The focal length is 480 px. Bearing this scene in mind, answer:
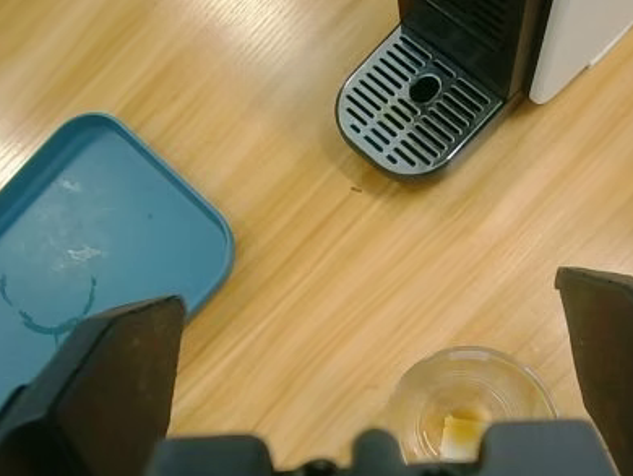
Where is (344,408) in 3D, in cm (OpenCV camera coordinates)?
(1.6, 10.0, 27.4)

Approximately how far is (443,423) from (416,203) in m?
0.14

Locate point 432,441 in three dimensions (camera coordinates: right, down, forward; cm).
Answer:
(6.5, 11.4, 25.4)

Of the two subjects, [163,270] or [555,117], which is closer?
[555,117]

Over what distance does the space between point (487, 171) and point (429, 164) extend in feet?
0.14

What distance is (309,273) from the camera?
1.012 ft

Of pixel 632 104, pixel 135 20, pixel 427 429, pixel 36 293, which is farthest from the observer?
pixel 135 20

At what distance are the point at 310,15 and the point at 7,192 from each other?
0.24 meters

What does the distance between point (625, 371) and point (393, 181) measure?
0.24 metres

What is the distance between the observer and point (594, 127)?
292 mm

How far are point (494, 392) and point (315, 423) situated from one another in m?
0.11

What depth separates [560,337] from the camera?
0.838ft

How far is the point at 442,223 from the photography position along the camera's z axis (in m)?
0.30

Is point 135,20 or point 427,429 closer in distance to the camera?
point 427,429

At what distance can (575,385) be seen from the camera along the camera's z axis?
24.4 centimetres

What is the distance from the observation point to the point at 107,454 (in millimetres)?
83

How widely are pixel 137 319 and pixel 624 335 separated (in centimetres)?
9.6

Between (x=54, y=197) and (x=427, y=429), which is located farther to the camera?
(x=54, y=197)

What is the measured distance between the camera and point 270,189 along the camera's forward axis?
1.100ft

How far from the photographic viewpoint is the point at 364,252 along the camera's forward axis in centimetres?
30.4

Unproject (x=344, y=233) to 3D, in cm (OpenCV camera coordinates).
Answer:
(1.8, -0.3, 31.1)

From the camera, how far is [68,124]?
14.82 inches

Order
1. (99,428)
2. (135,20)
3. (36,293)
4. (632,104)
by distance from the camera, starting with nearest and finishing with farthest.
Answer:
(99,428)
(632,104)
(36,293)
(135,20)
